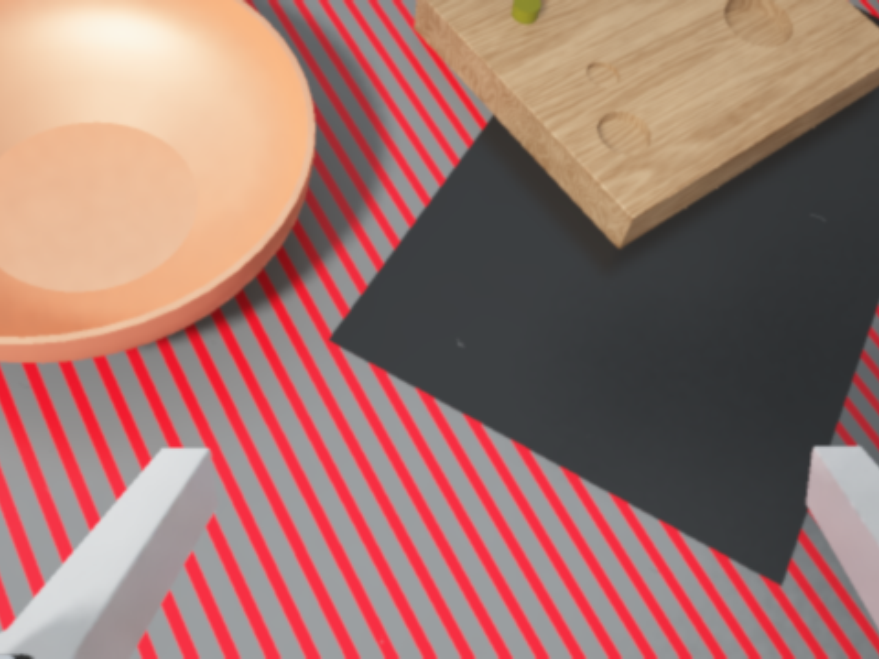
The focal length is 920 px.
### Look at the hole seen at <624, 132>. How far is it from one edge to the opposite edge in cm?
2.8

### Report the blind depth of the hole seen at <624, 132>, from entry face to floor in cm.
0.6

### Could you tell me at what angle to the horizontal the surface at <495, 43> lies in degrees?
0

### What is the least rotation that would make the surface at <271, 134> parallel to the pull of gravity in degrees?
49

